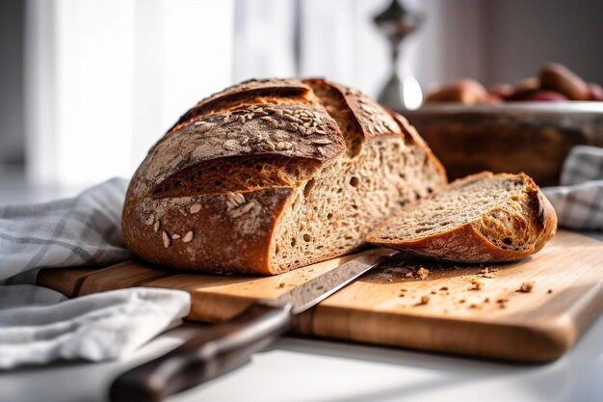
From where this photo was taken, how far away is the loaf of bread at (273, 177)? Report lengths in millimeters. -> 635
